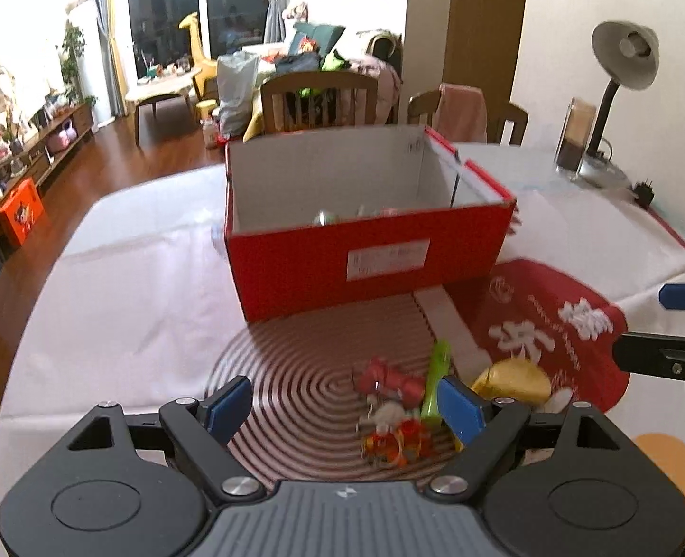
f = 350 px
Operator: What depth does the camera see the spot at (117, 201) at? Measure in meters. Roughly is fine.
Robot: 0.52 m.
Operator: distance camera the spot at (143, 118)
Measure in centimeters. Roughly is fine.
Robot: 335 cm.
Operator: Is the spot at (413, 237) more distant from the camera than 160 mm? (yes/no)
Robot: Yes.
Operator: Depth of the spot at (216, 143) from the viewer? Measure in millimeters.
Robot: 2459 mm.
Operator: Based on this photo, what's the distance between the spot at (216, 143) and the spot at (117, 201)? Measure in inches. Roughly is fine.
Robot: 87 in.
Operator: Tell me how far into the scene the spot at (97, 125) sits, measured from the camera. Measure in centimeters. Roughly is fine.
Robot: 332 cm.
